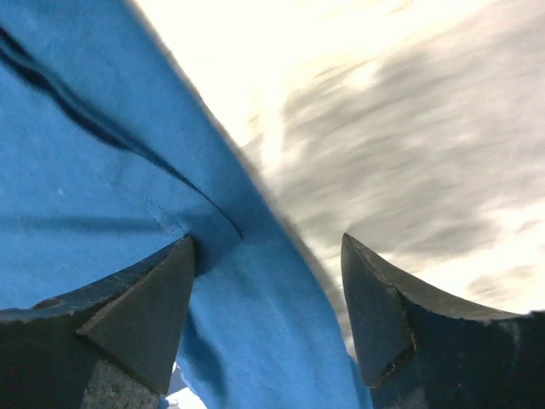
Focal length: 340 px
Relative to my fingers, the blue cloth at (99, 115) is on my left.
Depth-wise, along the approach, the blue cloth at (99, 115) lies in front of the fingers by 3.2cm.
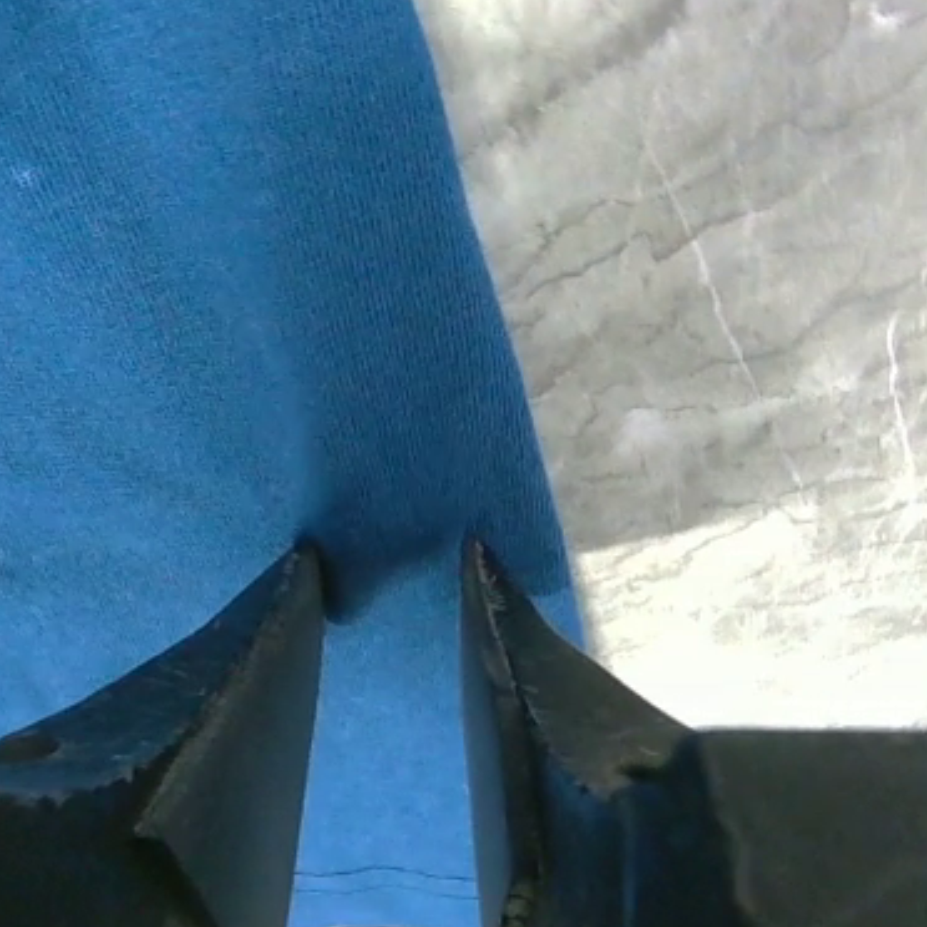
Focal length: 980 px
Relative to my fingers, the blue cloth at (46, 275) is on my left.
Depth-wise, along the approach, the blue cloth at (46, 275) lies in front of the fingers by 1.2cm.
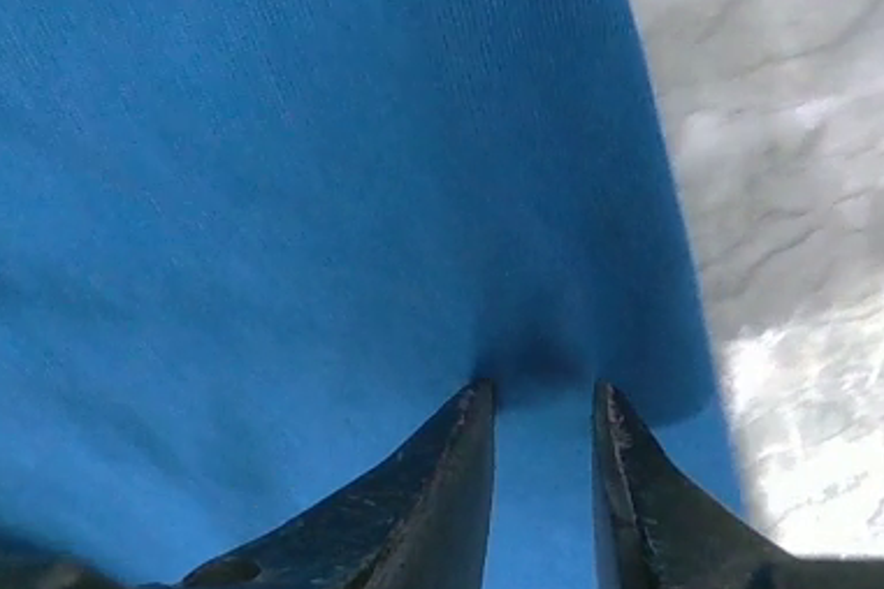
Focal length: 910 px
Relative to my fingers, the blue cloth at (237, 124) is on my left.
Depth-wise, along the approach, the blue cloth at (237, 124) lies in front of the fingers by 1.3cm.
